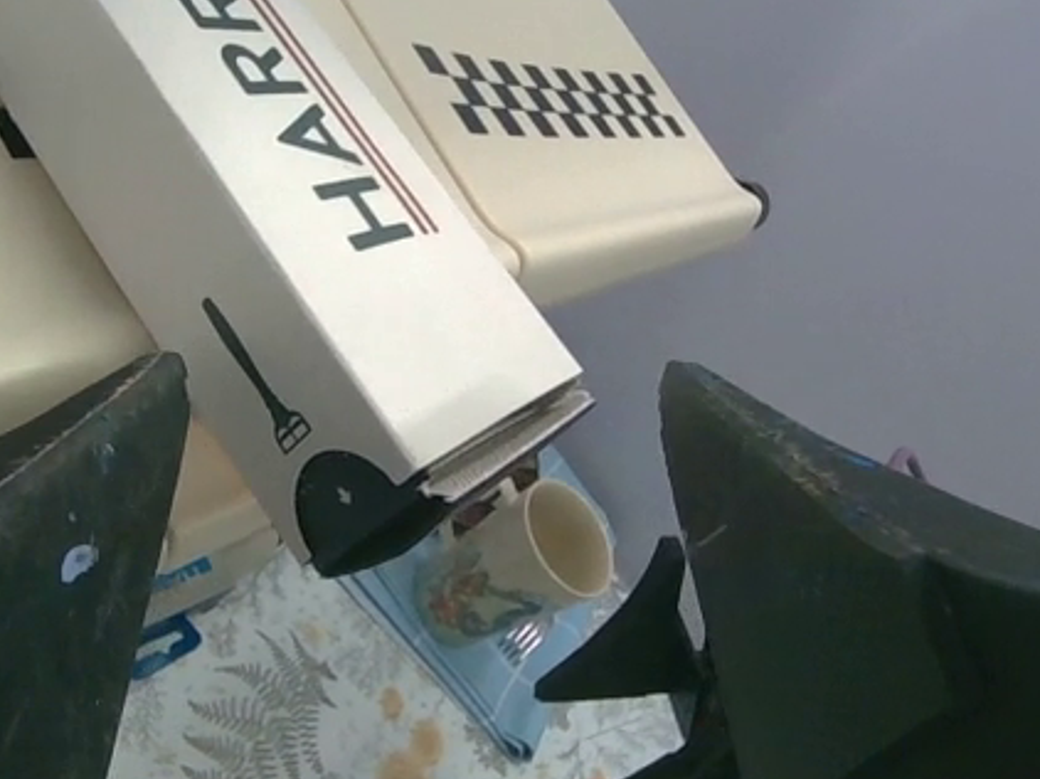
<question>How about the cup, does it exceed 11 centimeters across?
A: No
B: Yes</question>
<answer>A</answer>
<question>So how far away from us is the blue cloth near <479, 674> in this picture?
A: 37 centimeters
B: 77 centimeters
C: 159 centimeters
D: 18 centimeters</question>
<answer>B</answer>
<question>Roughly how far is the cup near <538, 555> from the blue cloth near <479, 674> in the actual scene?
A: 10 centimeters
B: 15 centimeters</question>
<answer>B</answer>
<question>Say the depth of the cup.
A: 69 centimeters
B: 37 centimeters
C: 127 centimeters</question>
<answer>A</answer>
